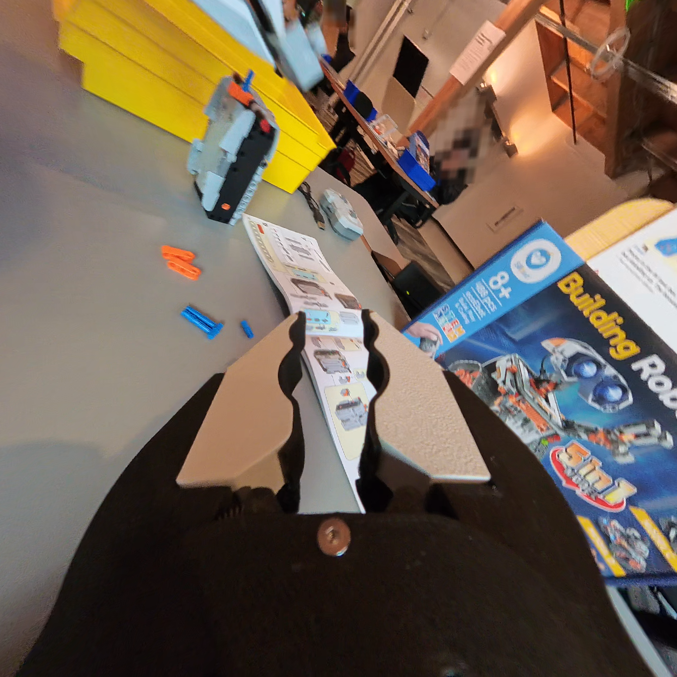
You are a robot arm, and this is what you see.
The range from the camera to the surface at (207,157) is 27.5 centimetres.
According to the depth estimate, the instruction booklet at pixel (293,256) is 36.3 centimetres from the camera.
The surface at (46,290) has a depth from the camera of 16.5 centimetres.
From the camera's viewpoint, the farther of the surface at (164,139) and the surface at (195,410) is the surface at (164,139).
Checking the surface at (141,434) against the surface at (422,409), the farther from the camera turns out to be the surface at (141,434).
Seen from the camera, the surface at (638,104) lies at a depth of 396.5 centimetres.
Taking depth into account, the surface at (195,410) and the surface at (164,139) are 38.7 centimetres apart.
